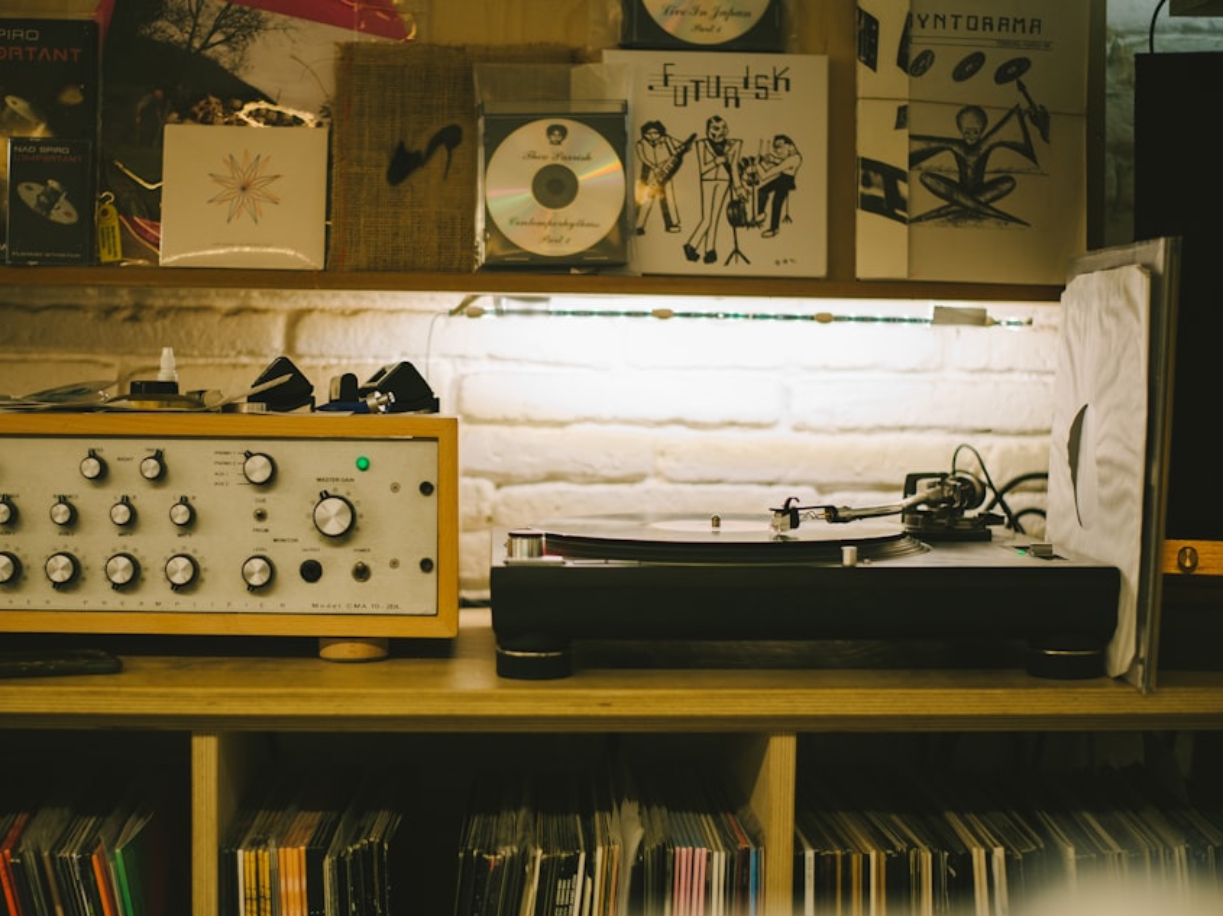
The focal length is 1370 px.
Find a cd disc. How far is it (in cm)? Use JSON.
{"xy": [555, 187], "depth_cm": 116.1}
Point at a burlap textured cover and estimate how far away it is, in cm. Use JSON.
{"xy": [430, 149], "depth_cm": 118.7}
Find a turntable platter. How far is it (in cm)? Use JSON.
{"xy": [715, 540], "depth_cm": 99.3}
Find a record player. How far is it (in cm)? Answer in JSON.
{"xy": [802, 581], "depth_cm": 97.7}
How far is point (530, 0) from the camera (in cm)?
120.9
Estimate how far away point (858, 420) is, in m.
1.329
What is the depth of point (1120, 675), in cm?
99.5
